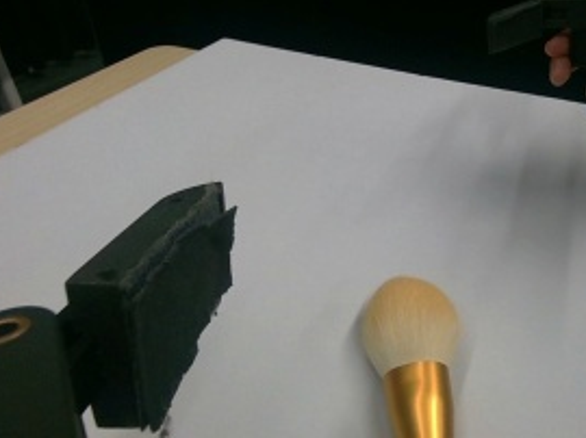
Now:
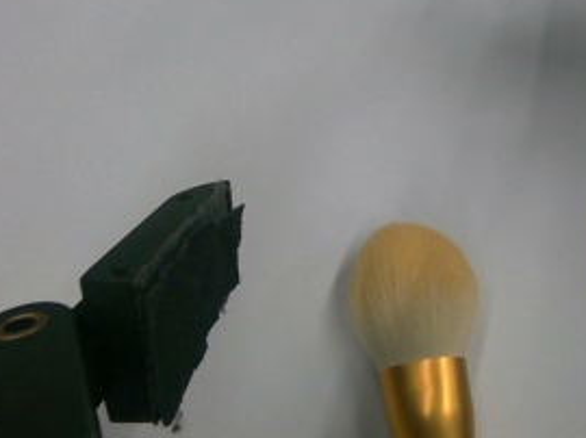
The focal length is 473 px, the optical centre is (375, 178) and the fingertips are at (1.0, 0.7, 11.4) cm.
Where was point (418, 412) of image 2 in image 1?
[411, 402]
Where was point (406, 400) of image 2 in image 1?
[403, 391]
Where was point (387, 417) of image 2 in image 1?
[387, 414]
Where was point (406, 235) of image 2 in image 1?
[406, 281]
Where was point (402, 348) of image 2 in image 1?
[400, 353]
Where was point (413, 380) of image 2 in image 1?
[408, 376]
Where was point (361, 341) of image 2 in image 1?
[370, 358]
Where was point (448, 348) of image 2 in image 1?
[435, 355]
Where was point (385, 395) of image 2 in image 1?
[386, 395]
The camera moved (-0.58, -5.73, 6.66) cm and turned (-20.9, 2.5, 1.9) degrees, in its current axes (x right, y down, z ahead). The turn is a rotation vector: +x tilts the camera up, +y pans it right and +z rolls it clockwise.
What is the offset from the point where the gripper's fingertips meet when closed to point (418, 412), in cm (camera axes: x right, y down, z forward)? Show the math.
Match in image 1: (411, 402)
Lens distortion: small
Without the rotation = (411, 402) rotated by (20.9, -2.5, -1.9) degrees = (392, 214)
Parallax in y = 214 − 412 = -198 px
Pixels from centre = 214 − 178 = 36 px
Depth = (focal length × move down − pixels from centre × move ahead) / parallax = (473 × (-5.73) − 36 × 6.66) / (-198) = (-2710.29 − 239.76) / (-198) = -2950.05 / (-198) = 14.9 cm
Right of the camera = (x − centre x) × depth / focal length = (418 − 375) × 14.9 / 473 = 1.4 cm
Down from the camera = (y − centre y) × depth / focal length = (412 − 178) × 14.9 / 473 = 7.4 cm
Offset = (right, down, depth) − fingertips = (1.4, 7.4, 14.9) − (1.0, 0.7, 11.4) = (0.4, 6.7, 3.5) cm
Is that point where the fingertips would close? no
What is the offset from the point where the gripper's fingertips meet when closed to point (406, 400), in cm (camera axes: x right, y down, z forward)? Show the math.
Match in image 1: (403, 391)
Lens distortion: small
Without the rotation = (403, 391) rotated by (20.9, -2.5, -1.9) degrees = (384, 205)
Parallax in y = 205 − 400 = -195 px
Pixels from centre = 205 − 178 = 27 px
Depth = (focal length × move down − pixels from centre × move ahead) / parallax = (473 × (-5.73) − 27 × 6.66) / (-195) = (-2710.29 − 179.82) / (-195) = -2890.11 / (-195) = 14.8 cm
Right of the camera = (x − centre x) × depth / focal length = (406 − 375) × 14.8 / 473 = 1.0 cm
Down from the camera = (y − centre y) × depth / focal length = (400 − 178) × 14.8 / 473 = 6.9 cm
Offset = (right, down, depth) − fingertips = (1.0, 6.9, 14.8) − (1.0, 0.7, 11.4) = (0.0, 6.2, 3.4) cm
Is that point where the fingertips would close? no
